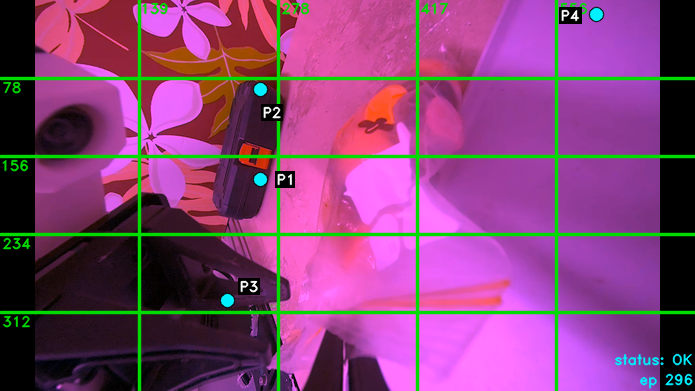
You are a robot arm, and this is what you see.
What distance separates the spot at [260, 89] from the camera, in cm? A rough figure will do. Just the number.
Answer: 40
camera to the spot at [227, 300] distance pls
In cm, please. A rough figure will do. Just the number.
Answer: 14
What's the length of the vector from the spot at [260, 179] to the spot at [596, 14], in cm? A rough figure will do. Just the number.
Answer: 43
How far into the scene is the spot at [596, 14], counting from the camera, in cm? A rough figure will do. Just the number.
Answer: 12
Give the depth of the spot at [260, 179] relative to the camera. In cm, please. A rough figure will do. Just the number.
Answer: 43
